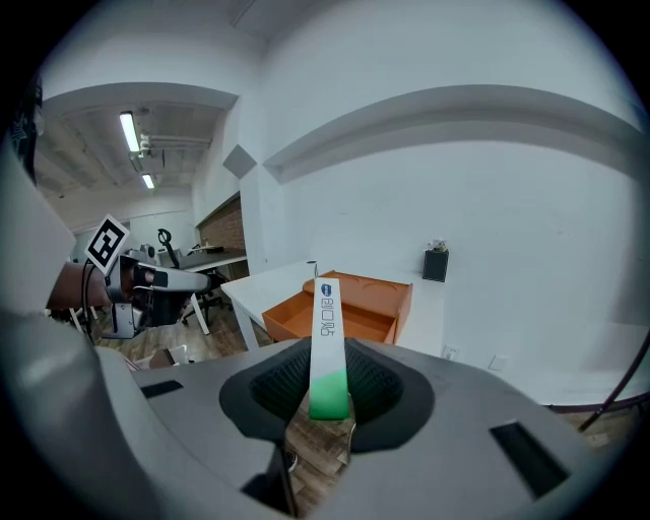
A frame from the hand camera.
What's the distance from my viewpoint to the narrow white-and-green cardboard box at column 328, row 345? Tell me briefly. 0.10 meters, roughly.
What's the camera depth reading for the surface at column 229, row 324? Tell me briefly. I'd estimate 1.71 meters.
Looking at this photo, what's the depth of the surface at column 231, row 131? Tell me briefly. Depth: 1.03 meters.
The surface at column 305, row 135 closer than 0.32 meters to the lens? no
